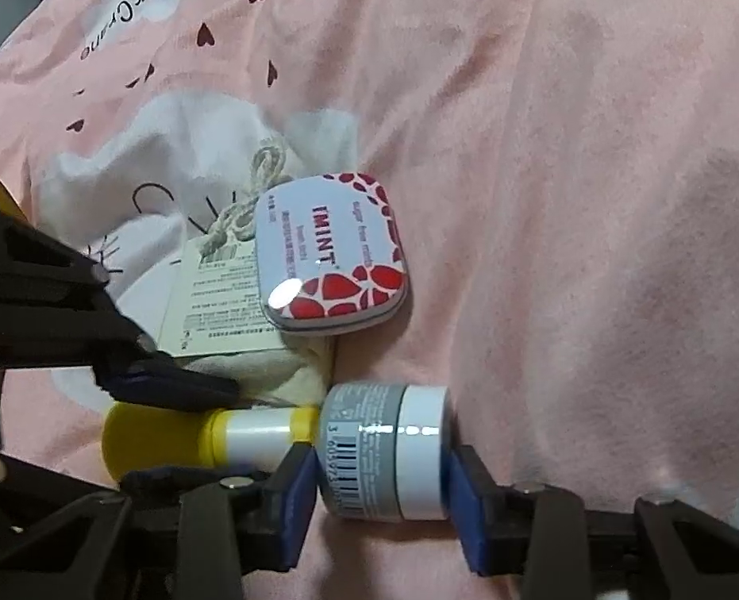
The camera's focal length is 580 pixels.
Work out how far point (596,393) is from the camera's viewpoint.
About 11.5 cm.
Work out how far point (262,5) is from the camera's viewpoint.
About 29.8 cm.
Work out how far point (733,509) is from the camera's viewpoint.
About 8.0 cm.
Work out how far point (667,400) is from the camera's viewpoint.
About 9.7 cm.
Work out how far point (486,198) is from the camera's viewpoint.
About 18.3 cm.
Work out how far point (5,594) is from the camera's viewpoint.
About 5.6 cm.
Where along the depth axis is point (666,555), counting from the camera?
About 6.7 cm.
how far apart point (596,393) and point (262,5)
About 27.9 cm.
